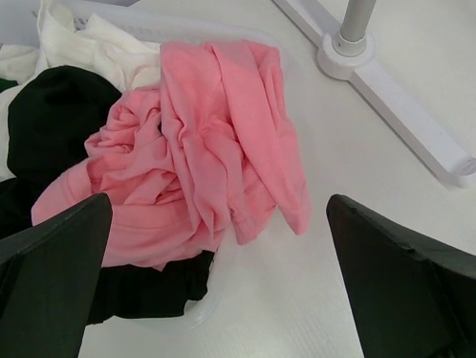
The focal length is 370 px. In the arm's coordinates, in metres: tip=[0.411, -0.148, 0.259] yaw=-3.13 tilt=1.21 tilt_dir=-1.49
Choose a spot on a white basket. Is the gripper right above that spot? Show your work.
White basket: pixel (8, 20)
Where the gripper would land: (254, 241)
Offset right in the picture ≈ -0.274 m
Offset up in the picture ≈ 0.246 m
Picture right, in the arm's axes = (cos(yaw), sin(yaw)) = (cos(-3.13), sin(-3.13)) = (-1.000, -0.012)
Picture up, in the arm's axes = (-sin(yaw), cos(yaw)) = (0.012, -1.000)
Move = offset right · picture right + offset up · picture up = -0.274 · (-1.000, -0.012) + 0.246 · (0.012, -1.000) = (0.277, -0.243) m
Target = tip + move = (0.411, -0.148) + (0.277, -0.243) = (0.688, -0.391) m
Length of the move = √(0.277² + (-0.243)²) = 0.368 m
Lined up (within 0.02 m)? 0.368 ≥ 0.02, so no
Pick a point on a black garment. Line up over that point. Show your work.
Black garment: pixel (63, 106)
Where the gripper would land: (254, 241)
Offset right in the picture ≈ -0.149 m
Offset up in the picture ≈ 0.104 m
Picture right, in the arm's axes = (cos(yaw), sin(yaw)) = (cos(-3.13), sin(-3.13)) = (-1.000, -0.012)
Picture up, in the arm's axes = (-sin(yaw), cos(yaw)) = (0.012, -1.000)
Move = offset right · picture right + offset up · picture up = -0.149 · (-1.000, -0.012) + 0.104 · (0.012, -1.000) = (0.150, -0.102) m
Target = tip + move = (0.411, -0.148) + (0.150, -0.102) = (0.561, -0.250) m
Length of the move = √(0.150² + (-0.102)²) = 0.181 m
Lined up before the move (within 0.02 m)? 0.181 ≥ 0.02, so no
